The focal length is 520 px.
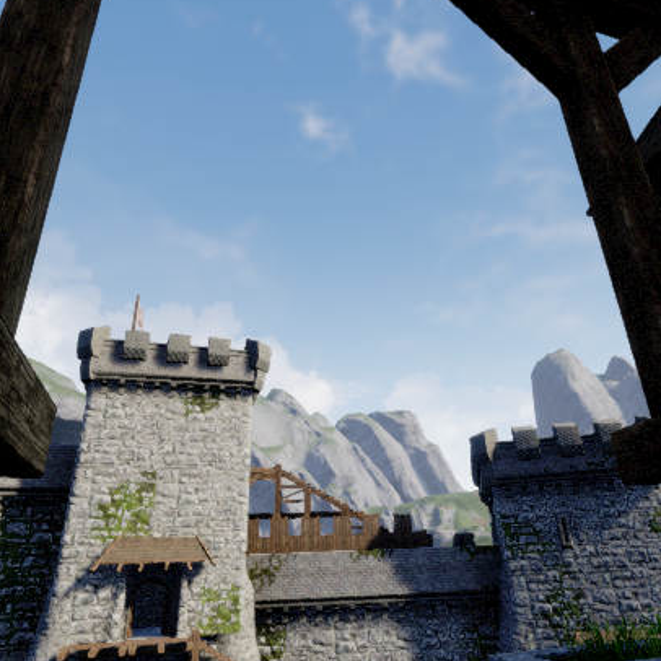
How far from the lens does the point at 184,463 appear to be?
104ft

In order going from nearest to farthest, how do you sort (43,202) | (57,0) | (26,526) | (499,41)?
(43,202) → (57,0) → (499,41) → (26,526)

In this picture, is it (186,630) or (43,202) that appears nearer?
(43,202)

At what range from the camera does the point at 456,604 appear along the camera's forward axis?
1261 inches

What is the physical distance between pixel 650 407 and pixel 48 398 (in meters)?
3.31

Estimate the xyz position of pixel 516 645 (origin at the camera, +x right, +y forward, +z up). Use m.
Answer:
(10.54, 29.08, -17.77)

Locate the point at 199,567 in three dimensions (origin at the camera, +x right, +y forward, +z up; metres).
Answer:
(-7.33, 29.67, -13.35)

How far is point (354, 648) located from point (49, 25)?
3505 centimetres

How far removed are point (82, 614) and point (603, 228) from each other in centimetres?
3184

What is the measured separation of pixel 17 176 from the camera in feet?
7.71

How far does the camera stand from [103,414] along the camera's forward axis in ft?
104

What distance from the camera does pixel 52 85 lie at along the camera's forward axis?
103 inches

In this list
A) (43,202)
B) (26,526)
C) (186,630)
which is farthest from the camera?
(26,526)

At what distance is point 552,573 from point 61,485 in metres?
29.5

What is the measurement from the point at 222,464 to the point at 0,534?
12.7 m

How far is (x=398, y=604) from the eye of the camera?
105 ft

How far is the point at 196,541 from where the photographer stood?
98.5 ft

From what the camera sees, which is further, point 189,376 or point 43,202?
point 189,376

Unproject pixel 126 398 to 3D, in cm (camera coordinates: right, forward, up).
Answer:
(-1246, 3240, -416)

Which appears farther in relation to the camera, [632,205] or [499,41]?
[499,41]

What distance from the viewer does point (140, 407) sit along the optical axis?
106 feet

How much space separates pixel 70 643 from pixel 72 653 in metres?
0.47

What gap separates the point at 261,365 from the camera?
115 feet
